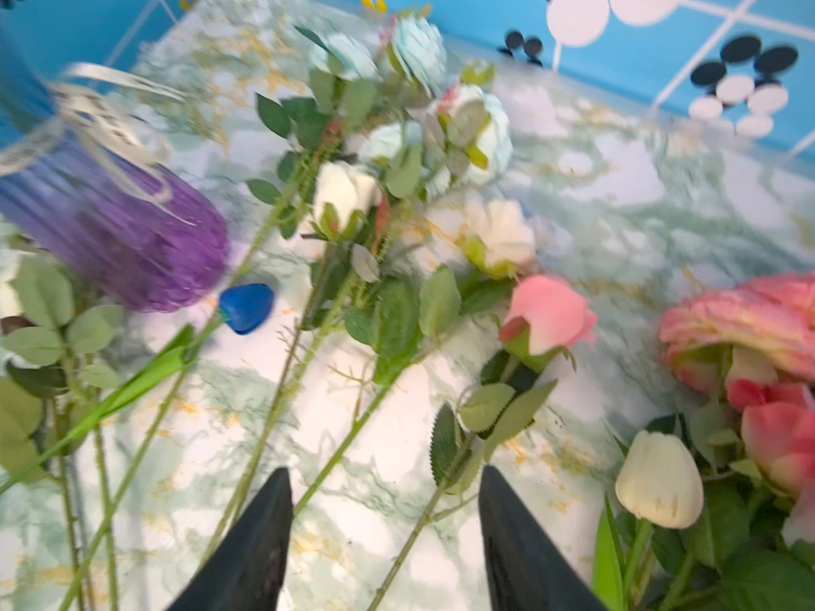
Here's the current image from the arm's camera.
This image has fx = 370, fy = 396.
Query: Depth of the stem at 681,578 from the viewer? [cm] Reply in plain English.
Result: The stem at 681,578 is at a depth of 20.6 cm.
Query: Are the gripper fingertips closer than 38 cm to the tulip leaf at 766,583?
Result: yes
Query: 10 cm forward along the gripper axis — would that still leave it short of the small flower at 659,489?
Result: no
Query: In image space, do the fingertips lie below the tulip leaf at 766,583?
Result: No.
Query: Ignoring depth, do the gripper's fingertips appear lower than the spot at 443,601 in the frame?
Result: No.
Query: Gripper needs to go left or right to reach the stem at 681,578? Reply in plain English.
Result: Relative to the gripper, the stem at 681,578 is on the right.
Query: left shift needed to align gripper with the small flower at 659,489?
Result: no
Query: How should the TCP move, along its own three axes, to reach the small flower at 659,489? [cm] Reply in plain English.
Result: The hand-frame displacement from the fingertips to the small flower at 659,489 is 14.7 cm right, 9.1 cm down and 6.5 cm forward.
